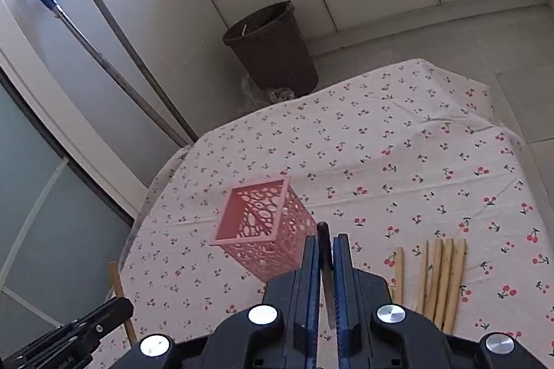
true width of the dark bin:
0.21 m
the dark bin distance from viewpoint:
1.00 m
